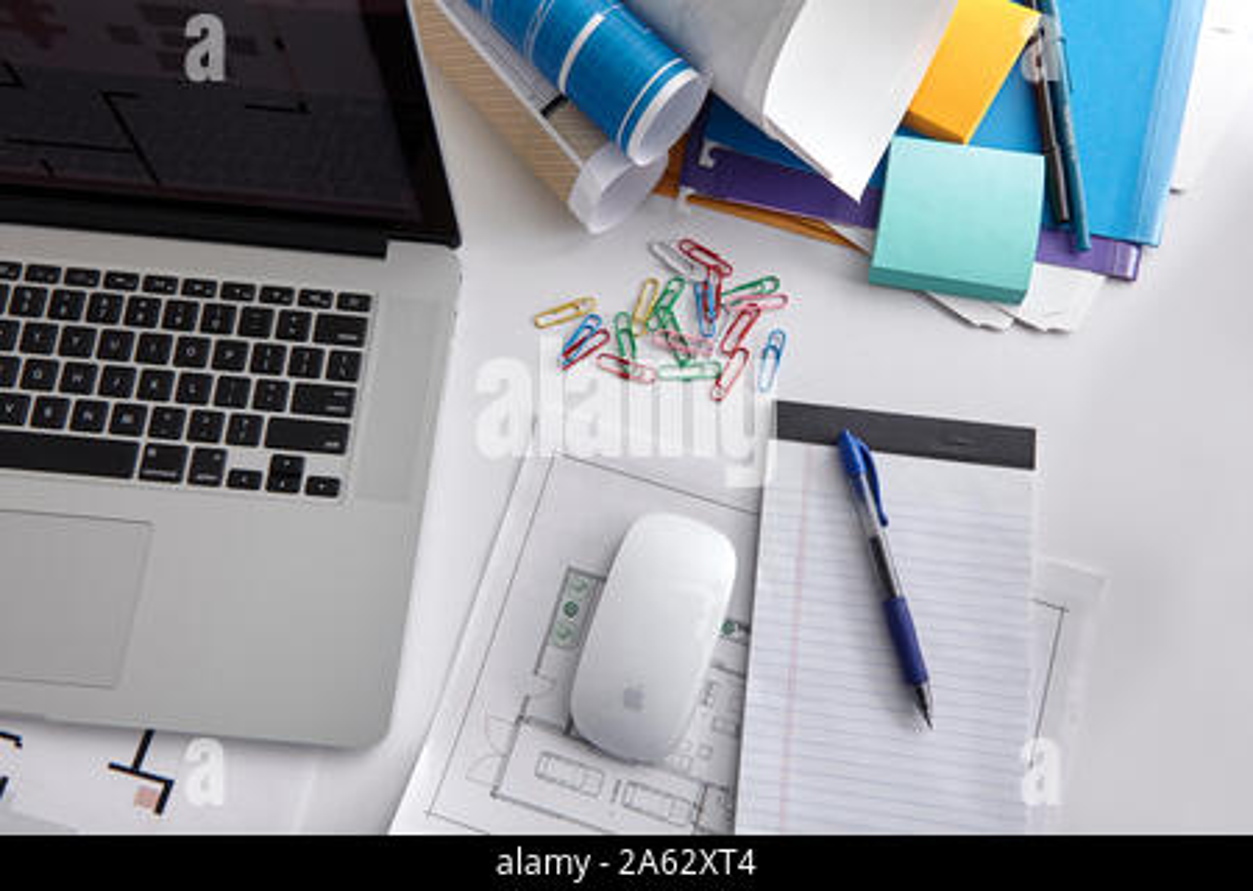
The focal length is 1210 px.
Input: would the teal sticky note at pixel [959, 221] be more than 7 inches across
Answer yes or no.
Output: No
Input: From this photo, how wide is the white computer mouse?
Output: 2.1 inches
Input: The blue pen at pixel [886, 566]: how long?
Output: 5.6 inches
